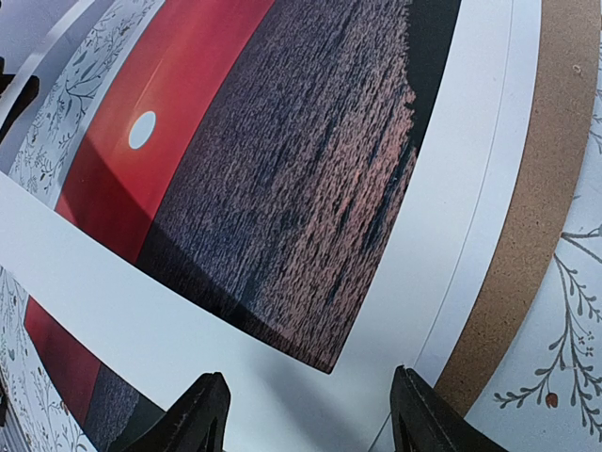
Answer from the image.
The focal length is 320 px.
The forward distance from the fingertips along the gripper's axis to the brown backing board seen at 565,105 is 4 cm.
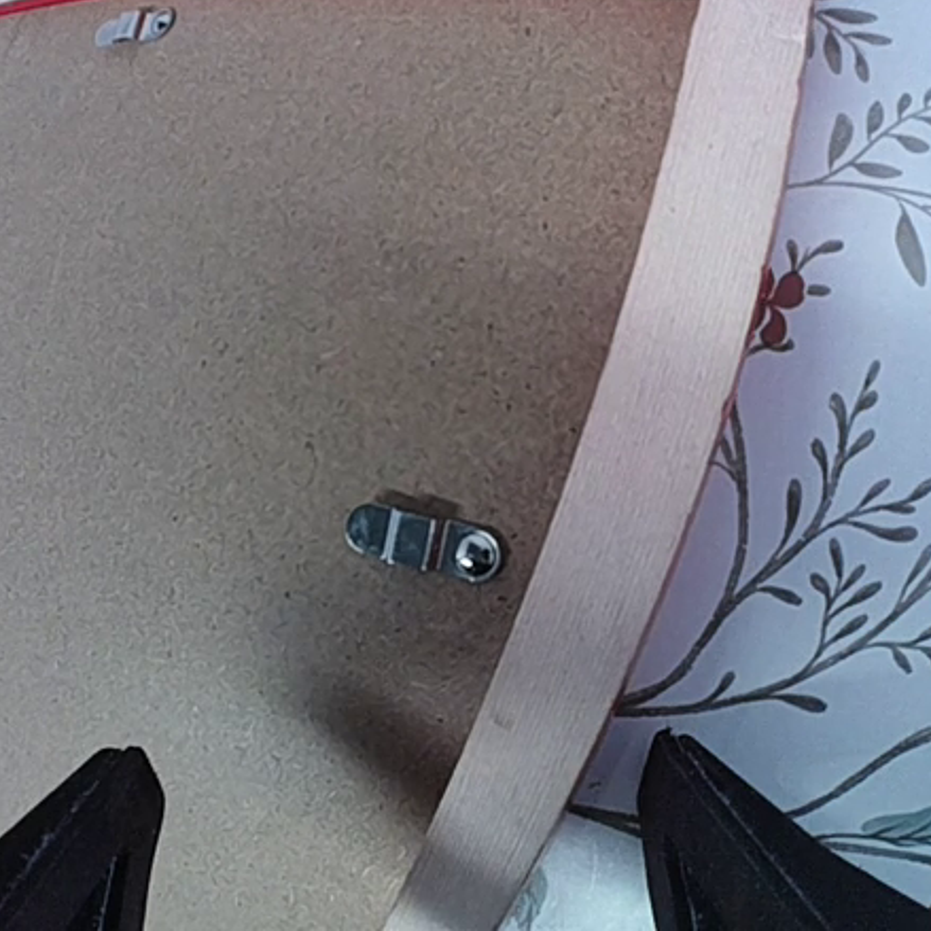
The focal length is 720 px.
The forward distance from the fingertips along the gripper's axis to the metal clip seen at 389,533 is 3 cm.
